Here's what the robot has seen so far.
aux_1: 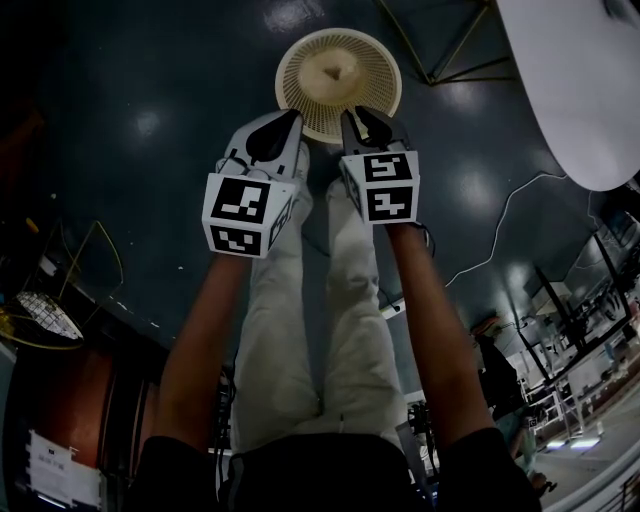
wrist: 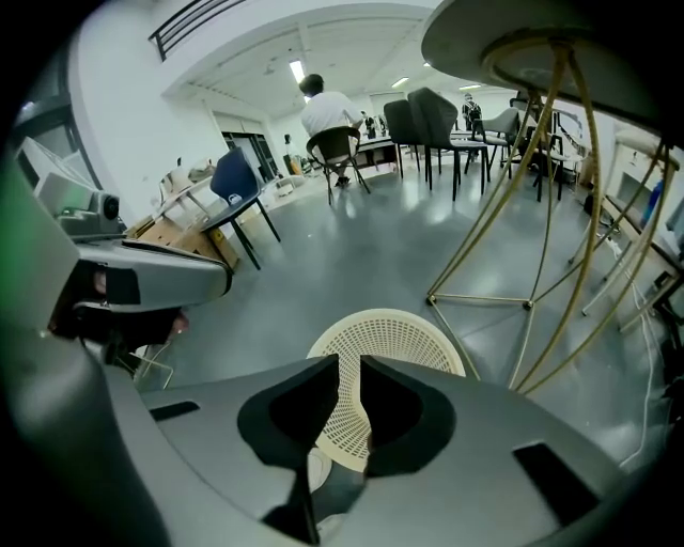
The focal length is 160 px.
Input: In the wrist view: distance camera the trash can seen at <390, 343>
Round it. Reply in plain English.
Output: Its depth is about 34 cm.
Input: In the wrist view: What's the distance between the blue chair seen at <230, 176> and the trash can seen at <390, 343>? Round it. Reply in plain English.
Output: 147 cm or so.
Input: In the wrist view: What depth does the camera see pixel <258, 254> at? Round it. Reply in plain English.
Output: About 126 cm from the camera.
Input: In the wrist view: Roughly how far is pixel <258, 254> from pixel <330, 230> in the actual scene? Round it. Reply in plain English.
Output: Straight line: 65 cm.
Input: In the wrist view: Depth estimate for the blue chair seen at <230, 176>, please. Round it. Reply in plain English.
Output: Around 96 cm.
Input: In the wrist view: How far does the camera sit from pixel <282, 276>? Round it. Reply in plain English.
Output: Approximately 96 cm.
